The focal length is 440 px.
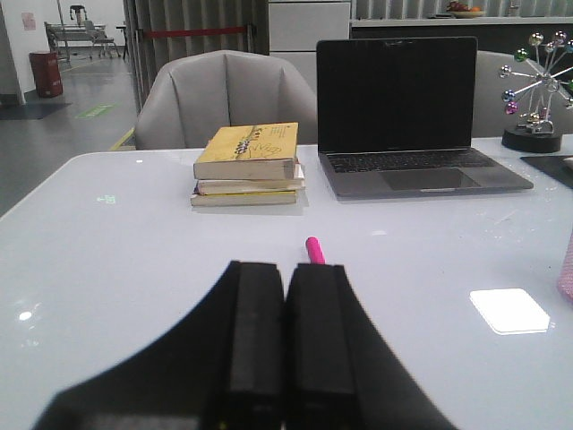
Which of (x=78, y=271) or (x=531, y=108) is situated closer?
(x=78, y=271)

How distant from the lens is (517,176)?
70.2 cm

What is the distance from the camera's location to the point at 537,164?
784mm

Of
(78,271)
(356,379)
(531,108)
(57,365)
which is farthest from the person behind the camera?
(531,108)

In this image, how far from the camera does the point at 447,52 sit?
32.02 inches

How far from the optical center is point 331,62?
799 millimetres

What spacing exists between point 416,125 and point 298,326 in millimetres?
809

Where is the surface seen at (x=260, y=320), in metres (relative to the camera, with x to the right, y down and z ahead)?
(-0.005, 0.026, 0.090)

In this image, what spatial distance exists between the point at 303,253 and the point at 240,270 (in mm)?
404

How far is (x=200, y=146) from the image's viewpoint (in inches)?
45.20

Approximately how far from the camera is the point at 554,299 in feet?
1.395

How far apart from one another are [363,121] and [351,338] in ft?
2.544

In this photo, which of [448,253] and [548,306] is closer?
[548,306]

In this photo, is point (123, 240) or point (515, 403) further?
point (123, 240)

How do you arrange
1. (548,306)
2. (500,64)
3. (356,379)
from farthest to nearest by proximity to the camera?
(500,64)
(548,306)
(356,379)

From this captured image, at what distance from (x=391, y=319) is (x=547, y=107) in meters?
0.665

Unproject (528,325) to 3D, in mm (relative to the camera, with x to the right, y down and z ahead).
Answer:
(213, 115, 391)

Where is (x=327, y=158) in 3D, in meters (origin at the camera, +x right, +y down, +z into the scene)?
(0.073, -0.068, 0.806)

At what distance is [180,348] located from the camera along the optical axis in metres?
0.076

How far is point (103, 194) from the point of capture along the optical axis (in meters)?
0.678

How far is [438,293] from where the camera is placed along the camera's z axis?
1.428ft

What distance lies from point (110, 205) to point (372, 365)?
627 mm
